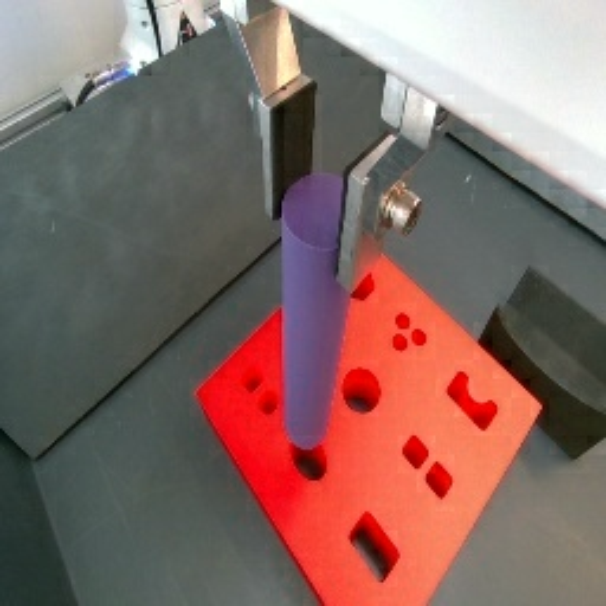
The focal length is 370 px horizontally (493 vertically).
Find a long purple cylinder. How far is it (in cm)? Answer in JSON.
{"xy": [313, 301], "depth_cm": 16.5}
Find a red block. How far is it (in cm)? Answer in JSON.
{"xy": [427, 424], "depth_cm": 33.2}
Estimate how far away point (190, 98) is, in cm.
43.2
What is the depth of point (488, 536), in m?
0.334
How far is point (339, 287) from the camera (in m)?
0.161
